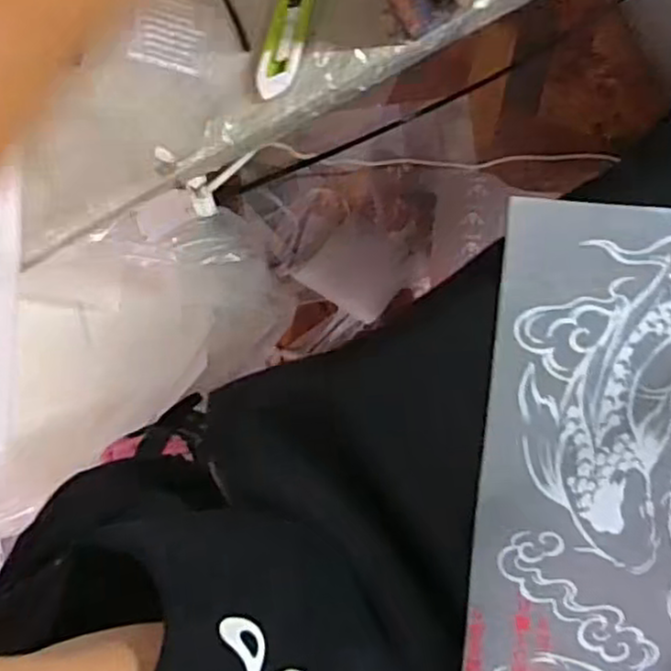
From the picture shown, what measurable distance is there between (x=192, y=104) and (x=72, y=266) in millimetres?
395

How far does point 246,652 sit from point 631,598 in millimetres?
352

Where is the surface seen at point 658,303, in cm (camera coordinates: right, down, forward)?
(21.6, -2.1, 48.1)

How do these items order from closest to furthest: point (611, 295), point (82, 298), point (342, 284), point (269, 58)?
point (611, 295) < point (269, 58) < point (82, 298) < point (342, 284)

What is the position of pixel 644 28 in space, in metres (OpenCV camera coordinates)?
(0.536, -0.532, 1.237)

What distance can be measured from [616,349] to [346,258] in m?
0.888

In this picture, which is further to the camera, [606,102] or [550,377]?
[606,102]

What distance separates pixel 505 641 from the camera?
503 millimetres

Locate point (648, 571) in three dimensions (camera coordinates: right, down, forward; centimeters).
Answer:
(21.6, 16.2, 50.2)

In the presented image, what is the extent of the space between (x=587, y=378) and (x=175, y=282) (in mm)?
501

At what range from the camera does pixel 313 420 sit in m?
0.512

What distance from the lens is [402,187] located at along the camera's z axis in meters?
1.331

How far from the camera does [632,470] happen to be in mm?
493

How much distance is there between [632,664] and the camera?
20.04 inches

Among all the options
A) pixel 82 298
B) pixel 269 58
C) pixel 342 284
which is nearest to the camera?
pixel 269 58

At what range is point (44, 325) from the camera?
34.98 inches

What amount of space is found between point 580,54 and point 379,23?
889 mm

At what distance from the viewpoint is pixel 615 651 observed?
50.8 cm

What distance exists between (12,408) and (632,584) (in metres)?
0.491

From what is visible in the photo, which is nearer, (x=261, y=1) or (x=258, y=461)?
(x=258, y=461)

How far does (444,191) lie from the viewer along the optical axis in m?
1.243

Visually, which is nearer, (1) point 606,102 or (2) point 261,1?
(2) point 261,1

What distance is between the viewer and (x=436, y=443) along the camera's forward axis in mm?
495
